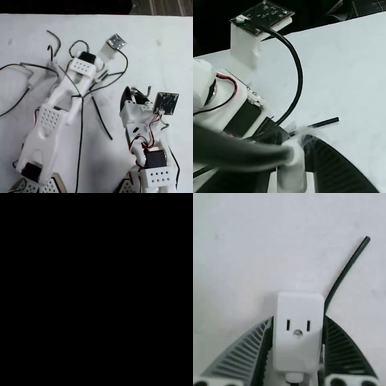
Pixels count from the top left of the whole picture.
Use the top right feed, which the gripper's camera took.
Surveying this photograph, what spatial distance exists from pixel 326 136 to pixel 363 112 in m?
0.05

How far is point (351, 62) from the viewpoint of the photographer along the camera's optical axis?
34.7 cm

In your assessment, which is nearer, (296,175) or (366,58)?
(296,175)

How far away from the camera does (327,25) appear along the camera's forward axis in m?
0.44

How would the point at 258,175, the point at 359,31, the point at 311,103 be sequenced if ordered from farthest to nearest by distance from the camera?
the point at 359,31 → the point at 311,103 → the point at 258,175

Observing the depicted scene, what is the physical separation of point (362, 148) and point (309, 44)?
0.22 meters

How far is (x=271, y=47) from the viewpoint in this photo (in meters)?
0.45

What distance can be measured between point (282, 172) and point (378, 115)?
183 millimetres

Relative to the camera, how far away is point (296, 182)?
12.0 cm

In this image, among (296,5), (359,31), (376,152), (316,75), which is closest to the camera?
(376,152)

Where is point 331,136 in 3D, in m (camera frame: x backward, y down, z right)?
(-0.269, 0.044, 0.046)

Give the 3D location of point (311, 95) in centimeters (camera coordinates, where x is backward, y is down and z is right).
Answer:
(-32.5, -0.1, 2.8)

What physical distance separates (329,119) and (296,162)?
0.18 metres

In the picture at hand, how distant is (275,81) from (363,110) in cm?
14.2

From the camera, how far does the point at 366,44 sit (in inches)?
14.33

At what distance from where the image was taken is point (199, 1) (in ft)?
1.86

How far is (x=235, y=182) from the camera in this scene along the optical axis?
3.72 inches

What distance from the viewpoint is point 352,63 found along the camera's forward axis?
34.4cm

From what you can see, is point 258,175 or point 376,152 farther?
point 376,152

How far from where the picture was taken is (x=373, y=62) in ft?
1.09

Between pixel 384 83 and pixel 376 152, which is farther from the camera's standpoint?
pixel 384 83

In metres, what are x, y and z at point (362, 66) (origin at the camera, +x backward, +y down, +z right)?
(-0.334, -0.041, 0.098)

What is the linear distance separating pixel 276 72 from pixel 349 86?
123mm
